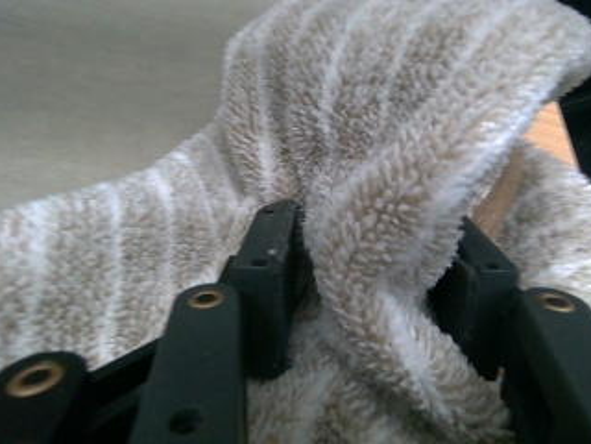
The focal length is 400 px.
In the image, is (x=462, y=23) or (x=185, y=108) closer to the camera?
(x=462, y=23)

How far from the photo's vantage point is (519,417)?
6.4 cm

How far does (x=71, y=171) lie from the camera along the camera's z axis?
0.13 m

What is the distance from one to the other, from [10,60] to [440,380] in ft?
0.59

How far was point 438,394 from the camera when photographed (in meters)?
0.07

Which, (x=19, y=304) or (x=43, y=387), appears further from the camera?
(x=19, y=304)

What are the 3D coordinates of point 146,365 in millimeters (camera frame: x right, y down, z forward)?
(-25, 24, 69)

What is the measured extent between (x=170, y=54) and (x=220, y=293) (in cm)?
13.7

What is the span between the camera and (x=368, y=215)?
7.7 cm

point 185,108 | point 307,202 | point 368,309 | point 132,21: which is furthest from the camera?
point 132,21

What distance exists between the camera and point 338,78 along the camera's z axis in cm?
9.7

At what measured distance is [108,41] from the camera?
0.17m

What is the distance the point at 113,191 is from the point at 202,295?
50 millimetres

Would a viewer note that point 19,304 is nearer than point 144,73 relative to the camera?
Yes

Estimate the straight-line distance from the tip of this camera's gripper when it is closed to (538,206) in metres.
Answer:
0.06

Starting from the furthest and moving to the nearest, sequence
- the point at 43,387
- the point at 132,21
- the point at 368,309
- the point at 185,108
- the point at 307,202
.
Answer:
1. the point at 132,21
2. the point at 185,108
3. the point at 307,202
4. the point at 368,309
5. the point at 43,387

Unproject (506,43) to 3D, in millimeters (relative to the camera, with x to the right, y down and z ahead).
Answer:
(43, -36, 78)

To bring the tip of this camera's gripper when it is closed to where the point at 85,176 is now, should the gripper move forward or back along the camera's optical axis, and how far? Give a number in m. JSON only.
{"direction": "forward", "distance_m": 0.021}

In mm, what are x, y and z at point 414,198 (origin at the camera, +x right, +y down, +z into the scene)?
(22, -4, 73)

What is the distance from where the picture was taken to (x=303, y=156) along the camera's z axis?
0.10 metres

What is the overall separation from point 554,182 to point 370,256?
3.00 inches

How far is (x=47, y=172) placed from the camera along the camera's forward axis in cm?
13.1

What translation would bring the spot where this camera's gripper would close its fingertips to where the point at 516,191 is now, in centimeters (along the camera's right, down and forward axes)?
(4.9, -1.8, 0.5)

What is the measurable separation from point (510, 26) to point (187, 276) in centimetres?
9.2

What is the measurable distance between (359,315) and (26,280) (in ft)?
0.24

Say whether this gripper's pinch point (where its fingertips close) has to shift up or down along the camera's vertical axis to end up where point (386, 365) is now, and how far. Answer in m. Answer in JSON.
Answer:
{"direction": "down", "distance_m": 0.018}

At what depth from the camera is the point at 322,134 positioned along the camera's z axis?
10.0 centimetres
